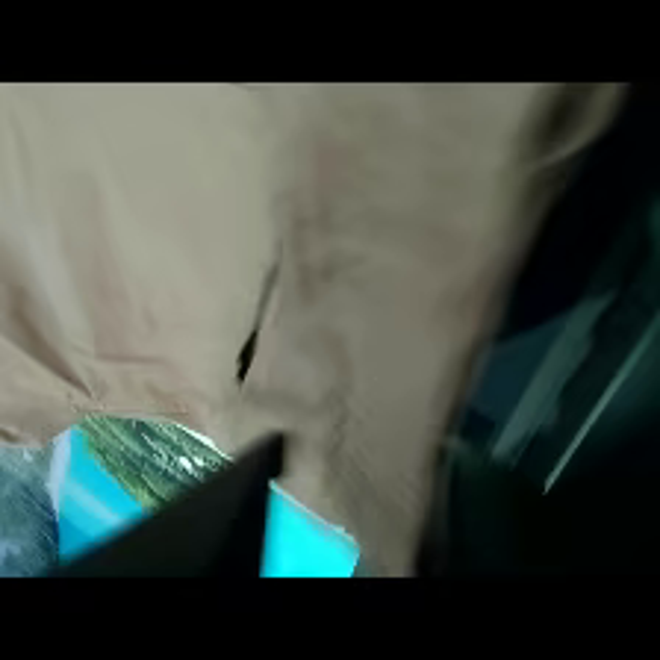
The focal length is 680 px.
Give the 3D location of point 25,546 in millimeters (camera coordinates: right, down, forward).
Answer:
(-260, 177, 670)

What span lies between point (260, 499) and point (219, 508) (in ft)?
0.052

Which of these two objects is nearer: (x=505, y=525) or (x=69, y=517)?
(x=505, y=525)

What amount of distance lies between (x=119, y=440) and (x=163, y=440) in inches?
1.92

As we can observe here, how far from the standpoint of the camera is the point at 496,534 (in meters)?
0.120

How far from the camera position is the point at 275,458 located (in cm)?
14.7

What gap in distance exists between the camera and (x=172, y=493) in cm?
51.5

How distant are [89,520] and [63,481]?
4.1 cm

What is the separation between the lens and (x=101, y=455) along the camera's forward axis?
0.542 m

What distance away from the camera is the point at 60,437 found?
0.558 meters

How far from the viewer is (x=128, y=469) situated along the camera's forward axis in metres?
0.532

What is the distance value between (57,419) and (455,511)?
0.433 metres

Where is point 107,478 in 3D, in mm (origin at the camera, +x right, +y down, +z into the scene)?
(-147, 91, 551)

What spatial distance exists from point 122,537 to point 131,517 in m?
0.468

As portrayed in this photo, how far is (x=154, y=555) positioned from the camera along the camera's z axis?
0.104 m

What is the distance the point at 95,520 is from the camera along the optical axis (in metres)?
0.586

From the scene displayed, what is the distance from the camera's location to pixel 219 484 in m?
0.134

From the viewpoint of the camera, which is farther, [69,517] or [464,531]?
[69,517]

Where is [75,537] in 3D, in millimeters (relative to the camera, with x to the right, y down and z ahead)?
(-194, 155, 617)

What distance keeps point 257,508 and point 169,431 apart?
361mm
